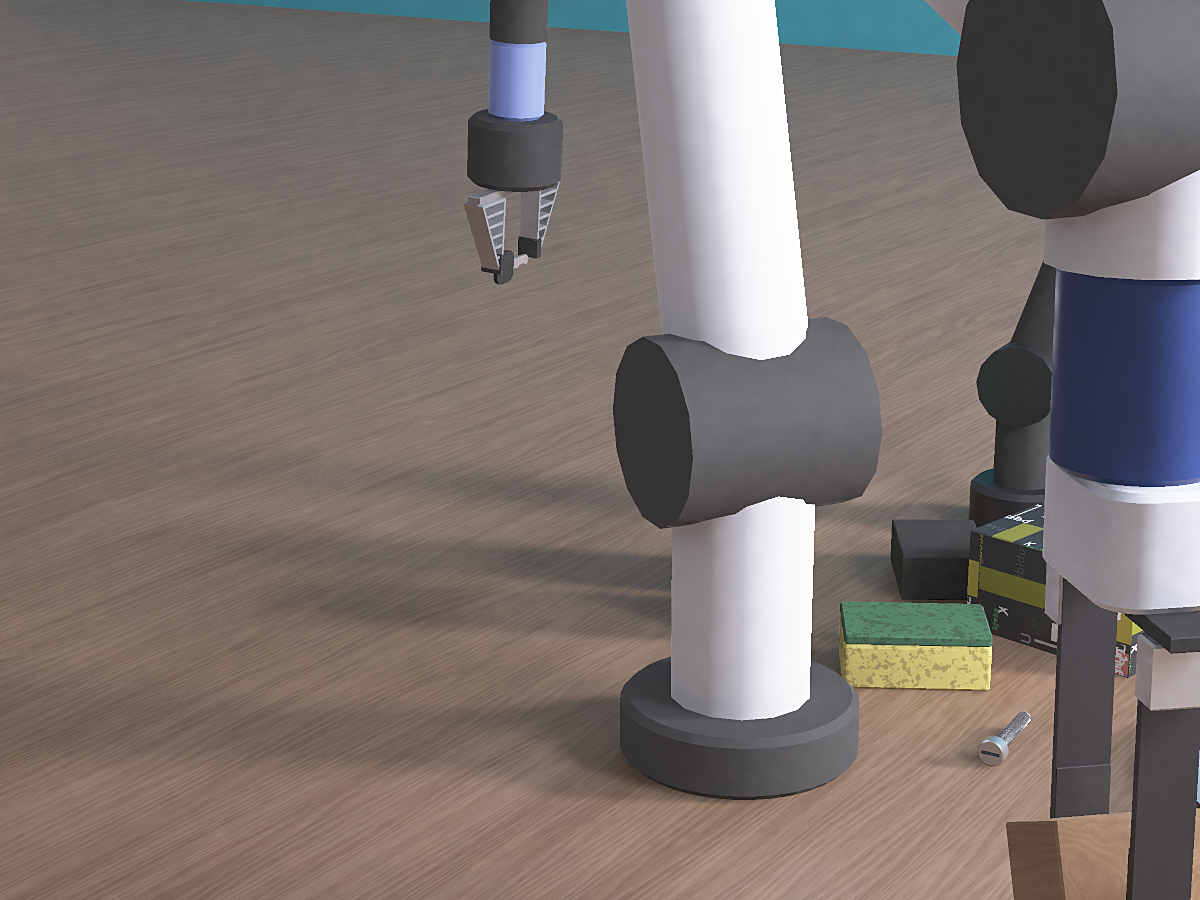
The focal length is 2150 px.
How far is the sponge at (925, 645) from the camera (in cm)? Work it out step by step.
Actual size ≈ 8.7 cm
Opposite edges: (839, 644), (990, 647)
Size in the image = √((990 − 839)² + (647 − 644)²) = 151 px
Depth = focal length × actual size ÷ size in the image = 2150 × 8.7 ÷ 151 = 123.9 cm
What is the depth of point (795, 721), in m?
1.13
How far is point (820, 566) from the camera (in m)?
1.46
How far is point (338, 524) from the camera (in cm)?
154.2
